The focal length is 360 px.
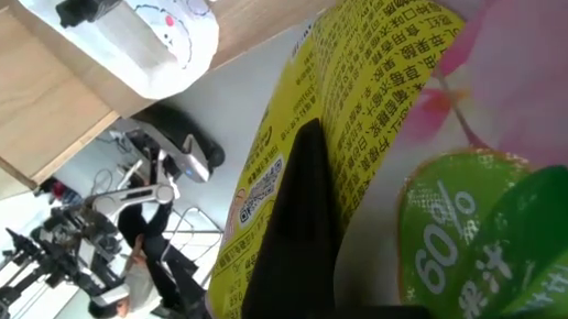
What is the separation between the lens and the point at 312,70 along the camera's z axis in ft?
0.406

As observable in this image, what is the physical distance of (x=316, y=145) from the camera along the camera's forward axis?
104 millimetres

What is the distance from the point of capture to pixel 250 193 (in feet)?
0.451

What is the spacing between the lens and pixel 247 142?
2030mm

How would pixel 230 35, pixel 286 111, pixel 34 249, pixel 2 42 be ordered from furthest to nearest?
pixel 34 249, pixel 2 42, pixel 230 35, pixel 286 111

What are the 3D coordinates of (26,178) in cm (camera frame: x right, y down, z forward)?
(-55.9, 4.2, 81.6)

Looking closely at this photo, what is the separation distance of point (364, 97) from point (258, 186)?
0.188 ft

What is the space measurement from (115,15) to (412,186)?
0.630 metres

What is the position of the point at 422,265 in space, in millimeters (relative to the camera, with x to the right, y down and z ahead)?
(27, 21, 68)

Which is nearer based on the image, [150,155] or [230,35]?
[230,35]

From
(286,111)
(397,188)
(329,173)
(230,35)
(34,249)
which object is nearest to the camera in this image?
(397,188)

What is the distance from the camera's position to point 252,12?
499 millimetres

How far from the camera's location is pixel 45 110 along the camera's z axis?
2.785ft

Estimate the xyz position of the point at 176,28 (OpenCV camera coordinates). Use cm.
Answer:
(-14.5, -17.9, 49.6)

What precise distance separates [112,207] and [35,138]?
1222 millimetres

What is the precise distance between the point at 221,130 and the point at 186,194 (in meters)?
1.119

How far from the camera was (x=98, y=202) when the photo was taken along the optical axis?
1923mm

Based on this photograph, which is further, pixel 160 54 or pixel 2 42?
pixel 2 42

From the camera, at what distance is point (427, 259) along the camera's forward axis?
0.219 feet

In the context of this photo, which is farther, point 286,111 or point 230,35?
point 230,35

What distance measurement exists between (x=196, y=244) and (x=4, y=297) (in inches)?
71.60

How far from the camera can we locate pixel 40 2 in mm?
523

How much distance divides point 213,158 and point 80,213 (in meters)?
0.725
